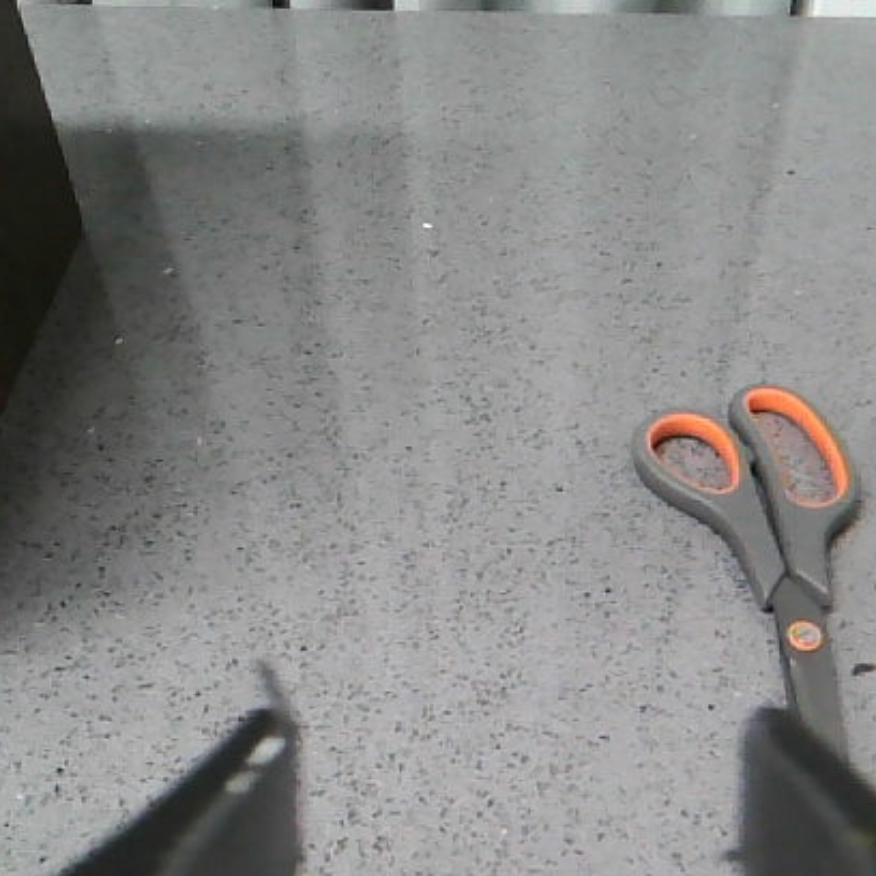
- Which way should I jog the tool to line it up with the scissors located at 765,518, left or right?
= right
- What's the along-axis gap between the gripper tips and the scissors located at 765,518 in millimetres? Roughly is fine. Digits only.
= 235
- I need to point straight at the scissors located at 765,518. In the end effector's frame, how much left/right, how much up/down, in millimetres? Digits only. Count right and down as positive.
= (83, 64)
